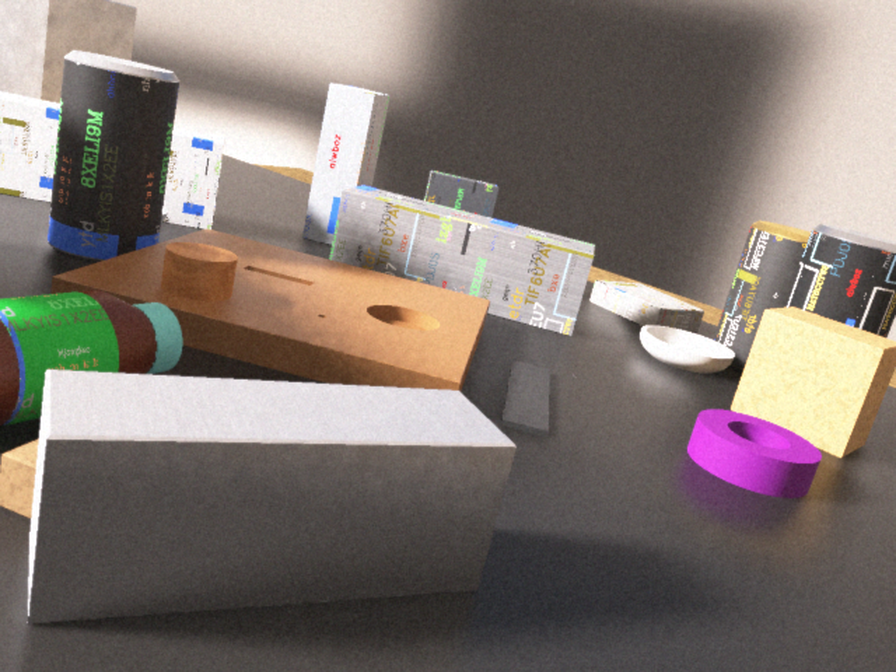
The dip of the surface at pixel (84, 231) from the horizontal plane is 90°.
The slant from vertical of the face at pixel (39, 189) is 0°.
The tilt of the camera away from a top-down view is 74°.
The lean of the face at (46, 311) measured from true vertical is 69°.
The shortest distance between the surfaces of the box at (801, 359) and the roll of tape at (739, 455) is 0.05 m.
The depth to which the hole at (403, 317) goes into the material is 0.01 m.
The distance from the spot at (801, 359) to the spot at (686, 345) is 0.15 m.
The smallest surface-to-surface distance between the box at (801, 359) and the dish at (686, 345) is 0.04 m.
